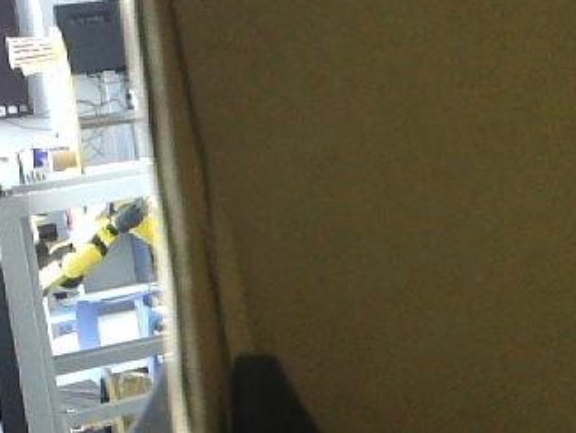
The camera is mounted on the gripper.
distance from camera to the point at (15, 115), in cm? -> Maybe 535.4 centimeters.
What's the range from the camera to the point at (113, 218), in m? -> I'd say 3.225 meters.
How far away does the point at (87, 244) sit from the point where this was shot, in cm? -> Roughly 321.4 centimeters.
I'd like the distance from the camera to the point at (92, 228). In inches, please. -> I'd say 127.2 inches.
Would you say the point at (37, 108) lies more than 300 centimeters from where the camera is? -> Yes.
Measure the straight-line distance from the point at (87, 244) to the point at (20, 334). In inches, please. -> I'd say 52.9 inches.
